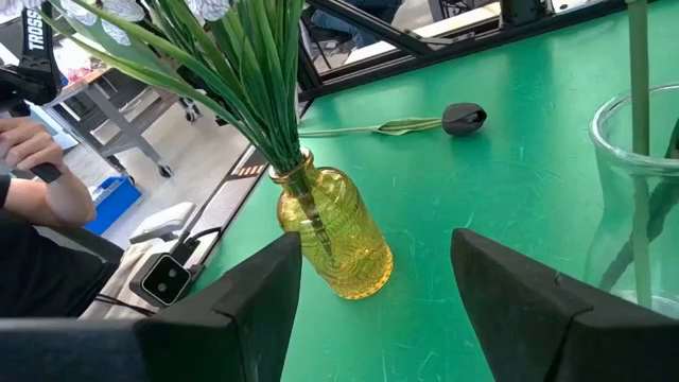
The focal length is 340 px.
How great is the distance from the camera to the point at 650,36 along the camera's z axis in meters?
0.356

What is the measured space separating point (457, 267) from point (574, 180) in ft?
0.791

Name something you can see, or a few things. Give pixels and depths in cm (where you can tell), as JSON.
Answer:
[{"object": "dark bud", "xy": [464, 118], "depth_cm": 36.0}, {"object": "yellow glass vase", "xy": [337, 239]}]

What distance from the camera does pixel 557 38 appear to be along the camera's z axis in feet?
1.409

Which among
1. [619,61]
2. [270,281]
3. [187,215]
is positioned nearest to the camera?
[270,281]

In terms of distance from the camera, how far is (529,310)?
0.067 meters

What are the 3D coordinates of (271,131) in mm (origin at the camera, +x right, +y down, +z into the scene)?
(-38, -33, 193)

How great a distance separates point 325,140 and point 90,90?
3097 mm

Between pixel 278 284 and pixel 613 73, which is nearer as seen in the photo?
pixel 278 284

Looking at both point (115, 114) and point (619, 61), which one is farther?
point (115, 114)

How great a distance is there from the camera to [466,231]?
100mm

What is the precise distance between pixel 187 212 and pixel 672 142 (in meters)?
0.990

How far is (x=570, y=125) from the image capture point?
1.055ft

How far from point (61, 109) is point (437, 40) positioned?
3631 mm

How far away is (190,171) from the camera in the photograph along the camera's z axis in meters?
2.992

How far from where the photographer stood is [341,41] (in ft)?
7.827

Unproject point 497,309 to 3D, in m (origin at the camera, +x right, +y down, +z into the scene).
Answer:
(0.037, 0.028, 0.079)

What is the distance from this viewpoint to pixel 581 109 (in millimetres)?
328
